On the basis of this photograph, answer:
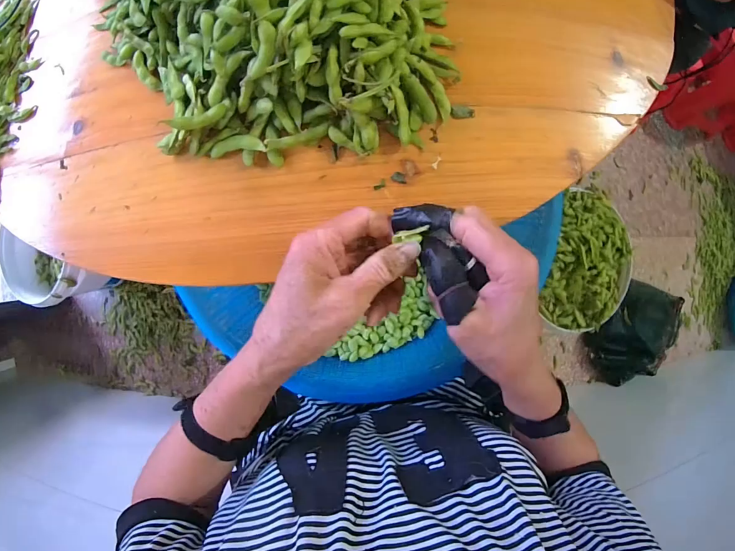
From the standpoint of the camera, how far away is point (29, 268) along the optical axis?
778mm

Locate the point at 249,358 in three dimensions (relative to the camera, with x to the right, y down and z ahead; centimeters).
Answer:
(-7.7, 5.5, 23.9)

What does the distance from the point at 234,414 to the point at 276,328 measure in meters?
0.08

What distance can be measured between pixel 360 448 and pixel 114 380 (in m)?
1.12

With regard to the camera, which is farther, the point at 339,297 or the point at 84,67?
the point at 84,67

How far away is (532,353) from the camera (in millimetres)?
239

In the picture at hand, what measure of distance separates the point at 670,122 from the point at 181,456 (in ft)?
5.88

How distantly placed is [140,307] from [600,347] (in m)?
1.49

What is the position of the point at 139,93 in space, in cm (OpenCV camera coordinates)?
(-21.5, -17.0, 28.4)

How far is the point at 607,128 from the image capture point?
29.7 centimetres

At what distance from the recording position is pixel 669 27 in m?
0.30

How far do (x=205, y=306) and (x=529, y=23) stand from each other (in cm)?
44.1

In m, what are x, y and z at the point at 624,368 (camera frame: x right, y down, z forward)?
(0.904, 0.342, 1.095)

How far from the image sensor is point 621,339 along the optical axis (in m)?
1.07

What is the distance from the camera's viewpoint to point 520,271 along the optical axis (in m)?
0.22

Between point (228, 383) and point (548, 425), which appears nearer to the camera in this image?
point (228, 383)

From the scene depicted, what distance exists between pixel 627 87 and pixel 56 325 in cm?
160.9

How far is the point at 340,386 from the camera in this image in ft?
1.29

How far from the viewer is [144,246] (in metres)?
0.29

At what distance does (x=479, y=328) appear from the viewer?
22.3cm
